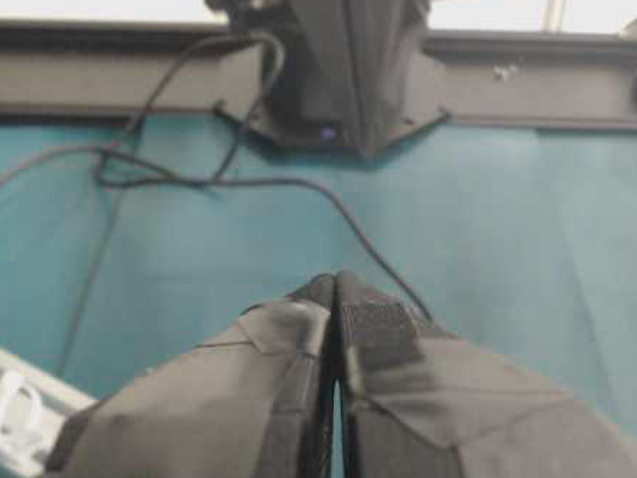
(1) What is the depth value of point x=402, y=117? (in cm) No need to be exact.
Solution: 76 cm
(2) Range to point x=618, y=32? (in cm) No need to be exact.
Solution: 89 cm
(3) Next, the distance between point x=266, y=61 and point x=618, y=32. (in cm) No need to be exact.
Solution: 37 cm
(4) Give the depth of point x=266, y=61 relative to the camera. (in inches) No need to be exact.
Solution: 30 in
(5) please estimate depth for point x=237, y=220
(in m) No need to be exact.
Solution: 0.67 m
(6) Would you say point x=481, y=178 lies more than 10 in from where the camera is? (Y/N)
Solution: Y
